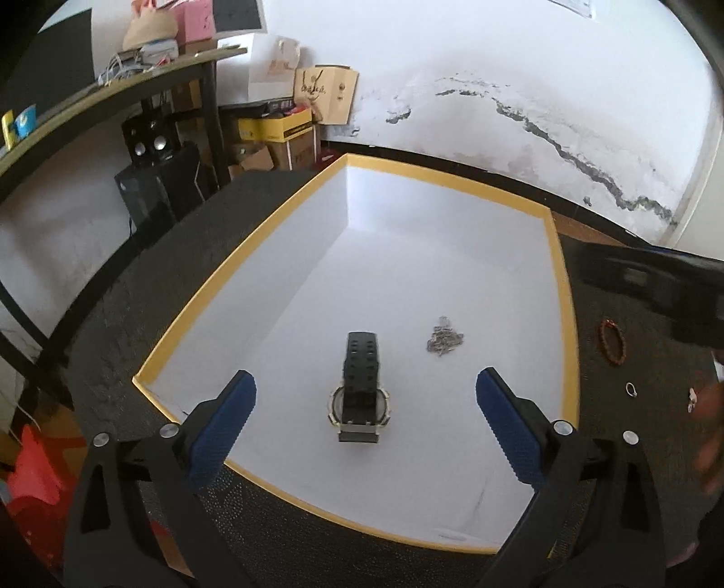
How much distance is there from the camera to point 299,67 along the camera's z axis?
121.0cm

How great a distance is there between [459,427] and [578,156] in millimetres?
1660

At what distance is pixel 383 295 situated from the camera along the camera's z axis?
0.976 feet

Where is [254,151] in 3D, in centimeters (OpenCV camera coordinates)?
(-48.4, -63.4, 106.1)

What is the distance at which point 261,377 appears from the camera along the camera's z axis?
230 mm

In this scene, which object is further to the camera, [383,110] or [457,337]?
[383,110]

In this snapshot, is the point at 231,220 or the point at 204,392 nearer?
the point at 204,392

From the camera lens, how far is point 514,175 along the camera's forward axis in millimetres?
1320

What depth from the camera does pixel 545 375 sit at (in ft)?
0.556

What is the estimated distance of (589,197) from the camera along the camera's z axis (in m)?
1.176

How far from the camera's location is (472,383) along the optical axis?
23.4 cm

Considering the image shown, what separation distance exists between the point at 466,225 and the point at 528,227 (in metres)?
0.075

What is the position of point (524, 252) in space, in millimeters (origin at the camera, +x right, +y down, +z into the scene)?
(194, -48, 290)

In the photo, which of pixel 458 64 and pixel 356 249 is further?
pixel 458 64

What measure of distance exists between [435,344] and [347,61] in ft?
5.216

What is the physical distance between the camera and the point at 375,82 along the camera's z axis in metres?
1.196

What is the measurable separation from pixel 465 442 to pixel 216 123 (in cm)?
98.9

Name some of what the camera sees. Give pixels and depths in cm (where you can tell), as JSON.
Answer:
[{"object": "black watch", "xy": [360, 399], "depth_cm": 16.7}, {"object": "black desk", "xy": [135, 86]}, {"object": "small ring", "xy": [631, 390]}, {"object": "red bead bracelet", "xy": [611, 343]}]
